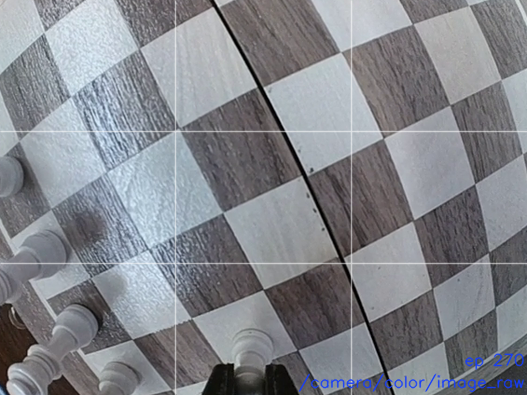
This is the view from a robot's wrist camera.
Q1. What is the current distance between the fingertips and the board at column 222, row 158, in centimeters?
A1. 7

